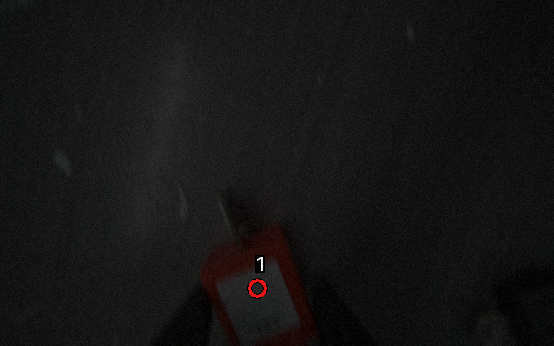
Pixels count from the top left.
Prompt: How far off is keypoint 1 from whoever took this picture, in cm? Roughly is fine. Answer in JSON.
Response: {"estimate_cm": 8}

